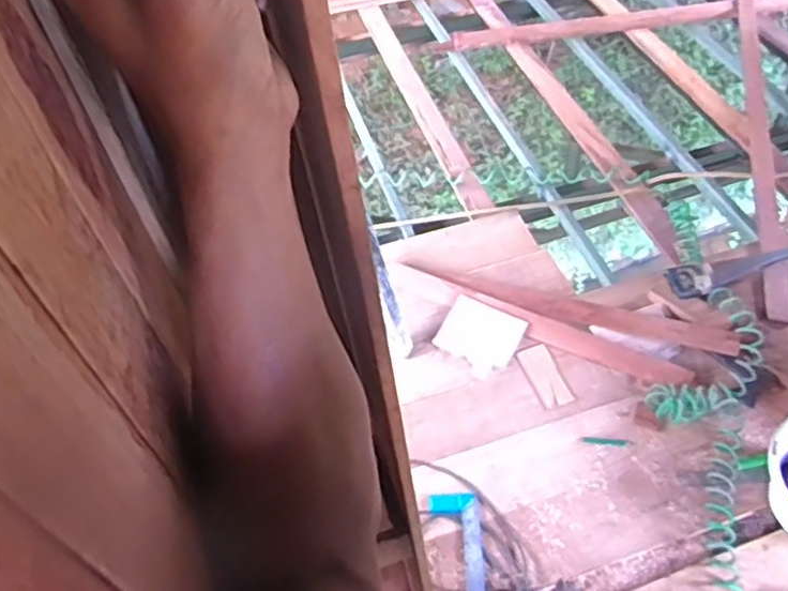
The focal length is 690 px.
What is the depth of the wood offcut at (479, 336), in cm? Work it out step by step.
Edges: (445, 316), (513, 355)
True span ≈ 21.7 cm
Apparent span = sqrt((513 - 445)^2 + (355 - 316)^2) = 78 px
Depth = focal length * true span / apparent span = 690 * 21.7 / 78 = 192.0 cm
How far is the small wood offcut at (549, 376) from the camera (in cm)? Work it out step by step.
Edges: (528, 346), (561, 406)
True span ≈ 17.8 cm
Apparent span = sqrt((561 - 528)^2 + (406 - 346)^2) = 68 px
Depth = focal length * true span / apparent span = 690 * 17.8 / 68 = 180.6 cm
